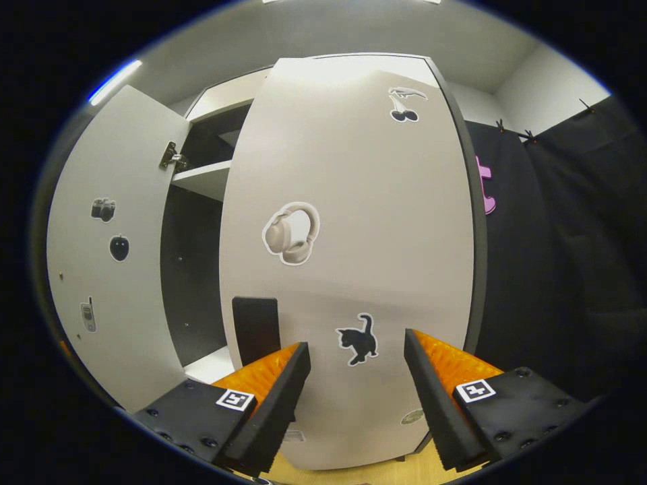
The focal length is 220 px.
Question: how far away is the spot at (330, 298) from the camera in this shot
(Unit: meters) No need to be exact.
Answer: 0.18 m.

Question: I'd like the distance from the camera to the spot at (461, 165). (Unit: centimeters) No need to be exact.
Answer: 18 cm.

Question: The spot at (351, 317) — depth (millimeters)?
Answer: 181 mm.

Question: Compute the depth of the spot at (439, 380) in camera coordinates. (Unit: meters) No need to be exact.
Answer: 0.07 m.

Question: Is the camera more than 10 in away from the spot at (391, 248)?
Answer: No.

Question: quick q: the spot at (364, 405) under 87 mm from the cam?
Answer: No.

